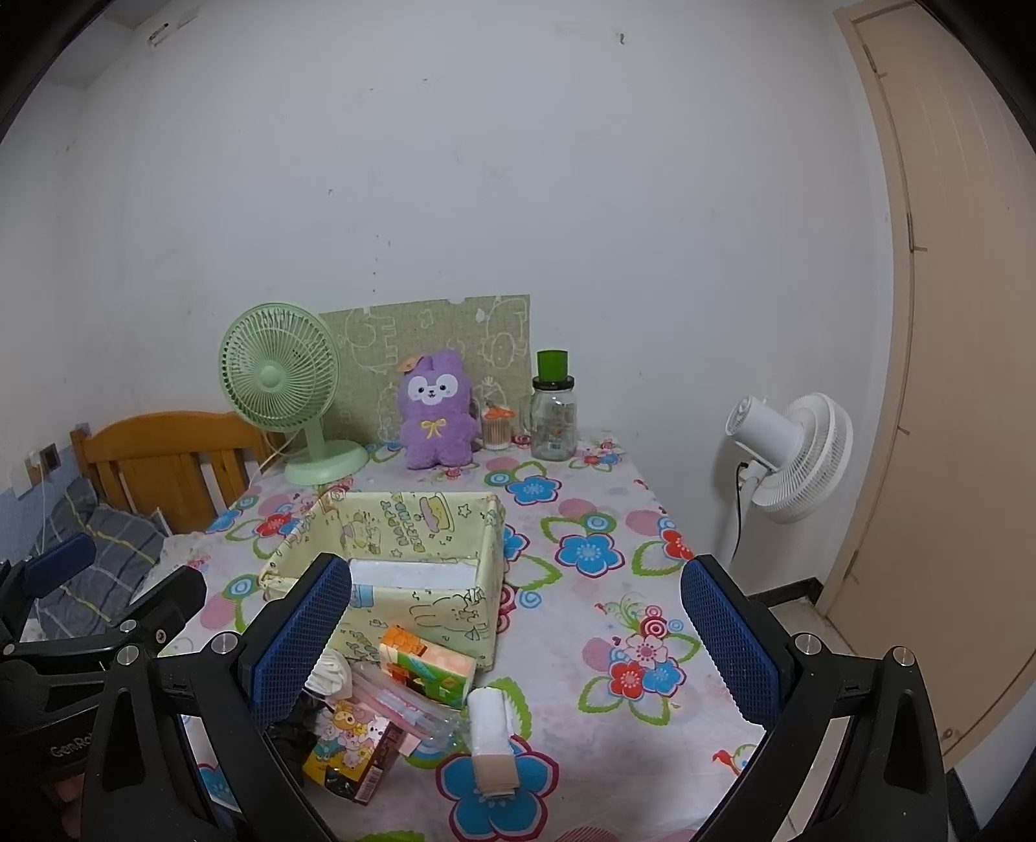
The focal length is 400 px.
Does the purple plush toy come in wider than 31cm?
No
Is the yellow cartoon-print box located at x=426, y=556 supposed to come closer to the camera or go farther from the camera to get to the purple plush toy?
farther
